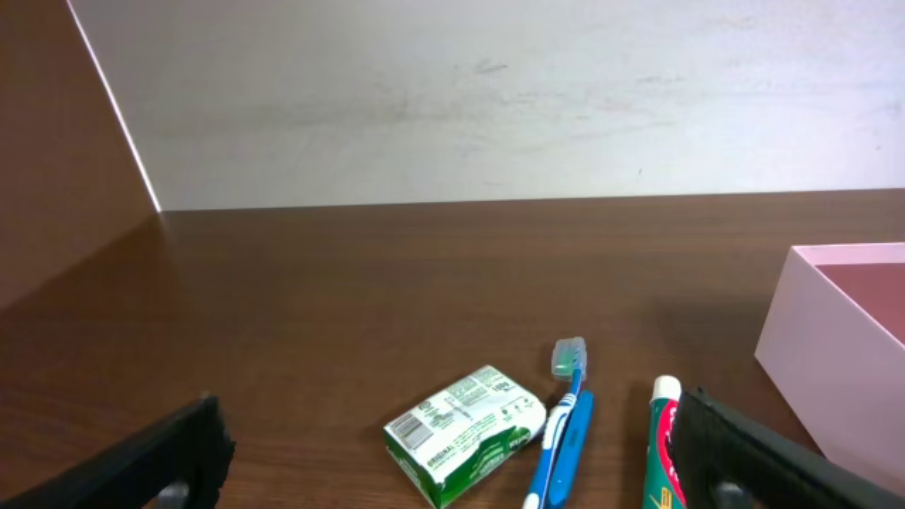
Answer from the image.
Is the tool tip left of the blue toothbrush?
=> Yes
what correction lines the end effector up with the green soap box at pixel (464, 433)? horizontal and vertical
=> 0.2 inches right, 5.2 inches down
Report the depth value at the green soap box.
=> 10.1 inches
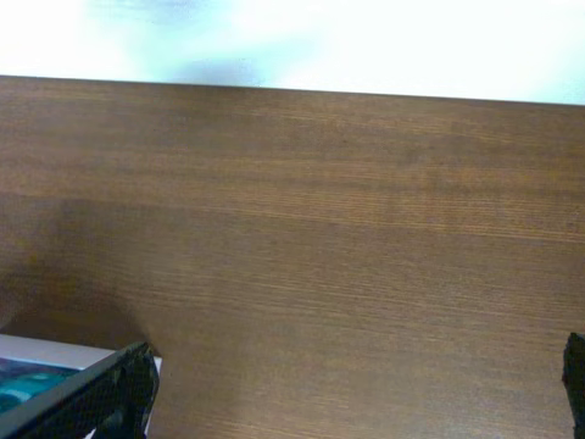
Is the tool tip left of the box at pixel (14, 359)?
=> No
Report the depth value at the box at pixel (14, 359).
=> 12.4 inches
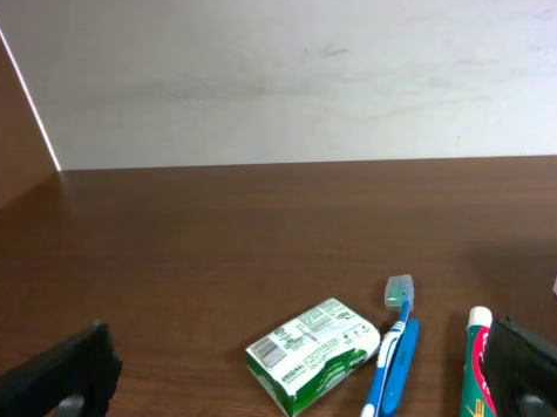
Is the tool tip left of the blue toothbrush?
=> Yes
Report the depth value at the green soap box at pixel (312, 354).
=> 10.1 inches
